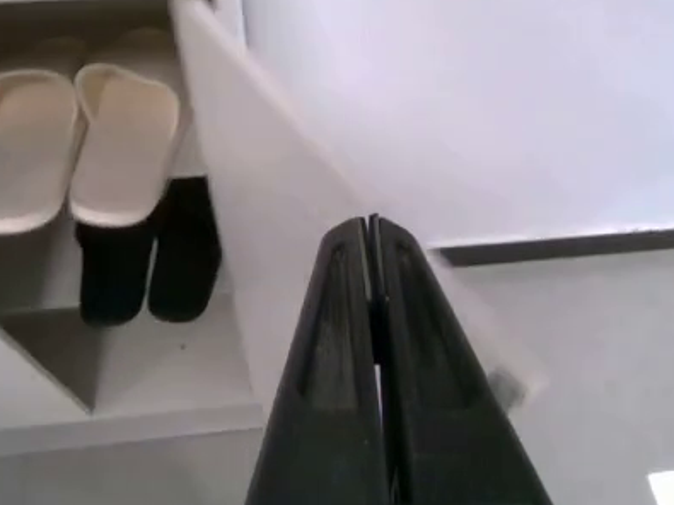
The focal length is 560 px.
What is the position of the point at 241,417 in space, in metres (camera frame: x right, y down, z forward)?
(-0.170, 0.290, 0.968)

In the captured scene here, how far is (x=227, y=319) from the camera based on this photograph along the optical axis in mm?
933

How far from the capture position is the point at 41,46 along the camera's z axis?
0.563 metres

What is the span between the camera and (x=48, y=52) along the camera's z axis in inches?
21.85

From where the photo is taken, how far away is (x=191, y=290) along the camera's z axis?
688 mm

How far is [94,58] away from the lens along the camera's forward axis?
0.535 metres

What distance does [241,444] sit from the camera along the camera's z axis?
0.967 m

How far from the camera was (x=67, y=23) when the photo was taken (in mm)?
577

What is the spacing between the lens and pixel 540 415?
1015mm

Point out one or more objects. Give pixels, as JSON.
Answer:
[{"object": "open door", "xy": [278, 217]}]
